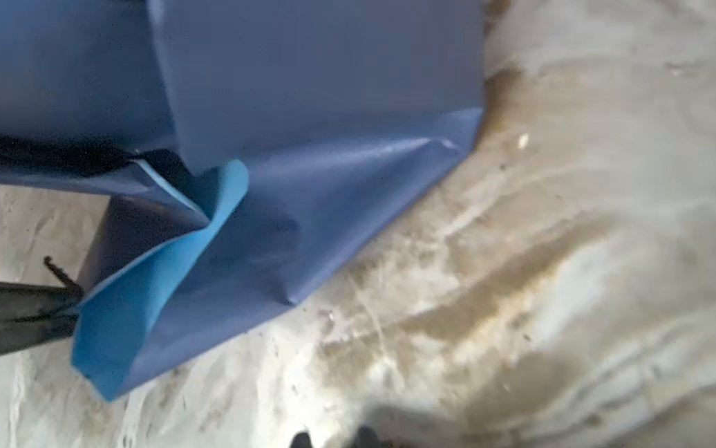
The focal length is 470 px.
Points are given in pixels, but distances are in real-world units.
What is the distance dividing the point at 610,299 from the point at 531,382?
1.9cm

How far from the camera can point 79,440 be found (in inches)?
6.11

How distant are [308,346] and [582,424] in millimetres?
59

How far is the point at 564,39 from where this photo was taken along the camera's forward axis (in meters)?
0.092

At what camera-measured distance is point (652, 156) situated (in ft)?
0.270

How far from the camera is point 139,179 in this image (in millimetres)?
115

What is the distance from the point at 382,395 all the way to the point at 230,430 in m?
0.046

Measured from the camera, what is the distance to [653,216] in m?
0.081

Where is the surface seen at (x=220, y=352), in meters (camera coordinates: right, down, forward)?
(-0.038, 0.033, 0.128)

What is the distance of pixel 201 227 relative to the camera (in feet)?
0.343

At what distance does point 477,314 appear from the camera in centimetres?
9.4

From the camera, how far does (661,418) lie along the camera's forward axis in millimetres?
77

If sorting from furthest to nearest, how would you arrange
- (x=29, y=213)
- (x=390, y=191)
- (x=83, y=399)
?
(x=29, y=213)
(x=83, y=399)
(x=390, y=191)

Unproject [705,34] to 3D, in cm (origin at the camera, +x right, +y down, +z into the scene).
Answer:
(5.9, -3.1, 8.1)

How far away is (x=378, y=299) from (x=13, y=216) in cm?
19.9

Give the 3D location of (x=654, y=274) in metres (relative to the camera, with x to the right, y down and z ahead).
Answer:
(0.048, 0.007, 0.080)

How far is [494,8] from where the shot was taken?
101 mm

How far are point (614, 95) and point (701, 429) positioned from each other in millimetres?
52

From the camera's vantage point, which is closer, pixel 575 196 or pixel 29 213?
pixel 575 196

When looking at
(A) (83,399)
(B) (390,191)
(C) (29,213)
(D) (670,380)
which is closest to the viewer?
(D) (670,380)

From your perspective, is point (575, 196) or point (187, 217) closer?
point (575, 196)

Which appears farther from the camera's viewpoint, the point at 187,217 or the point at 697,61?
the point at 187,217

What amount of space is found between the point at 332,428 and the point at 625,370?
0.195 ft
